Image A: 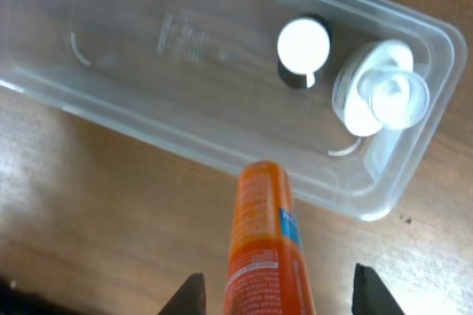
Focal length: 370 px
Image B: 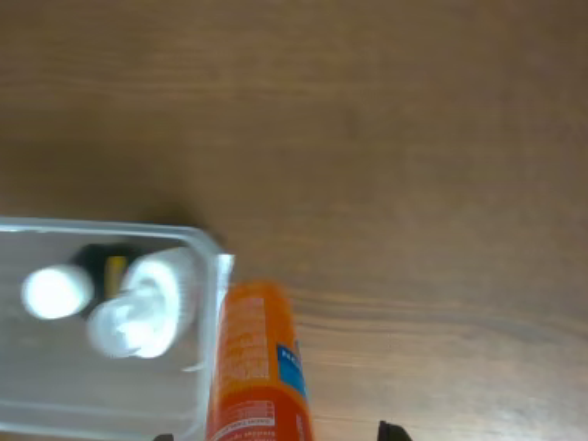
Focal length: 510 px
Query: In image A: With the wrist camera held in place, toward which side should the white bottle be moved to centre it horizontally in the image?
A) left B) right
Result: A
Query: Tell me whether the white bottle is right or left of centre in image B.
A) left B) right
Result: A
